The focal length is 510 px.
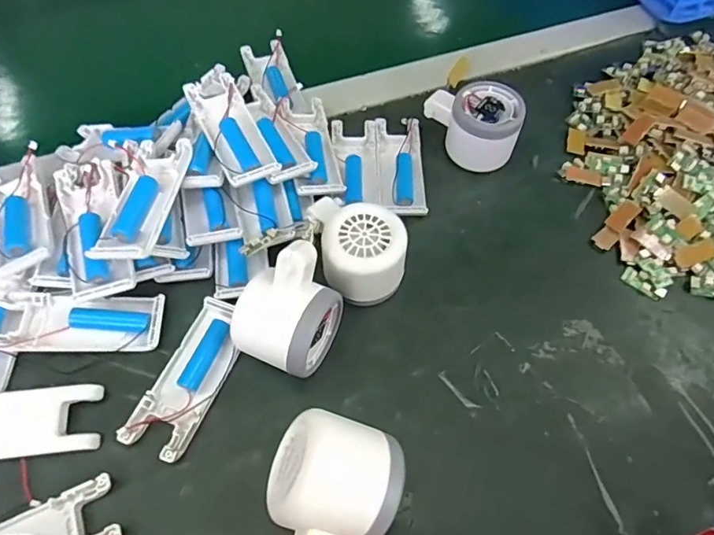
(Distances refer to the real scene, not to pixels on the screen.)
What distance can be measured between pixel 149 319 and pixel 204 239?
0.067 metres

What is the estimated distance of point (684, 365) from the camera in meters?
0.348

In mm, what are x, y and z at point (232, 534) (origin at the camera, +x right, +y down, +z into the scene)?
(-73, 158, 303)

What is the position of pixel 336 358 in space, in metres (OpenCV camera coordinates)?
(-0.014, 0.063, 0.351)

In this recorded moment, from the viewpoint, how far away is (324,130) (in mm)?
447

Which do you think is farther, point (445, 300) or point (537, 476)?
point (445, 300)

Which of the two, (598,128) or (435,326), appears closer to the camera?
(435,326)

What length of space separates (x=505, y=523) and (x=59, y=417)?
27.6cm

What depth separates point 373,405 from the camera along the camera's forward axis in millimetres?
337

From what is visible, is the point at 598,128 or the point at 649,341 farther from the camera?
the point at 598,128

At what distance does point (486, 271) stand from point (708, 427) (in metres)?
0.177

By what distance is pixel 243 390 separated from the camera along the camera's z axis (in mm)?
338

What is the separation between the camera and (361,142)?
0.451 m

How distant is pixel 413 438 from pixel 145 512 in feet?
0.548

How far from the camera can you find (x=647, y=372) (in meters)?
0.346

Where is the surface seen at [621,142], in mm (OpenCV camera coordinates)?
(238, -113, 448)

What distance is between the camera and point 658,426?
1.066ft

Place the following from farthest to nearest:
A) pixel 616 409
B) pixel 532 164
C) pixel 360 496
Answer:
pixel 532 164
pixel 616 409
pixel 360 496

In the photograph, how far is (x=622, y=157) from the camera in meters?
0.436

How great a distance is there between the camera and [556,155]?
448 mm

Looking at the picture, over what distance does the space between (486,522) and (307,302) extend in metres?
0.168

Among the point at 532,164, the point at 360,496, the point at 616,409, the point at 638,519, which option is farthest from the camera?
the point at 532,164

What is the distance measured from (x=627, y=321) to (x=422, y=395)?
0.164 meters
